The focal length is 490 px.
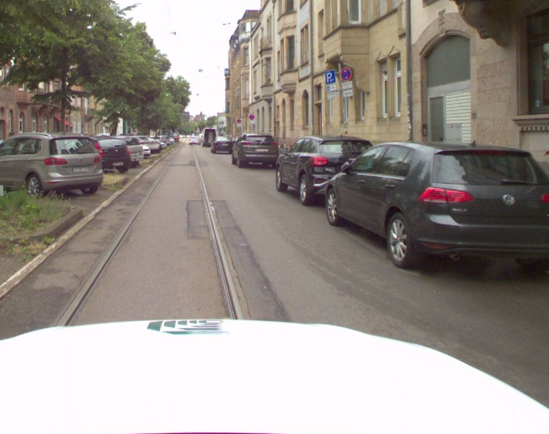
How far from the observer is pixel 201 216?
9101 millimetres

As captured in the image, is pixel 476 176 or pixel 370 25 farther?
pixel 370 25

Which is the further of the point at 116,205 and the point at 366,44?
the point at 366,44

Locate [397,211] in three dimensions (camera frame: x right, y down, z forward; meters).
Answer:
(1.37, -0.10, 6.30)

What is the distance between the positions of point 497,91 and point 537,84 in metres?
0.73

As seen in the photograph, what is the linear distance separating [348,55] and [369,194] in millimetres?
13043

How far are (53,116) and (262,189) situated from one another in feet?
145

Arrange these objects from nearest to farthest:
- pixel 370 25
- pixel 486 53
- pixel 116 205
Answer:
pixel 116 205
pixel 486 53
pixel 370 25

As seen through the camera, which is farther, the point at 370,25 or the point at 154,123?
the point at 154,123

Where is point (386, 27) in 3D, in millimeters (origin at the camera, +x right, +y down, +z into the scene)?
(3701, -6384, 17123)

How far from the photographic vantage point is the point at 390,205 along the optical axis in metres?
6.54

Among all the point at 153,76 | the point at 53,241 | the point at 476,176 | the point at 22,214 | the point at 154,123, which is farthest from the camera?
the point at 154,123

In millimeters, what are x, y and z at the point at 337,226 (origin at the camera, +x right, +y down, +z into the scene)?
(952, 110, 8690)

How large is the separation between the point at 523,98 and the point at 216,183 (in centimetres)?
797

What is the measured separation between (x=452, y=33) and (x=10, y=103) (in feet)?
119

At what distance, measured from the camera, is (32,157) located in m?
10.7

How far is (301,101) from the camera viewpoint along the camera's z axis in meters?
29.9

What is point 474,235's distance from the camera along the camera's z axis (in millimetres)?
5731

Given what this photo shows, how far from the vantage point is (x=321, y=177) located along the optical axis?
1056 cm

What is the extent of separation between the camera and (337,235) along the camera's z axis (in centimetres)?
786

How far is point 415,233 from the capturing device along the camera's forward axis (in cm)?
589

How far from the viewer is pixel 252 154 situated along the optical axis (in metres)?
22.1

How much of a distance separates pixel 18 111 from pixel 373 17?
3386 centimetres
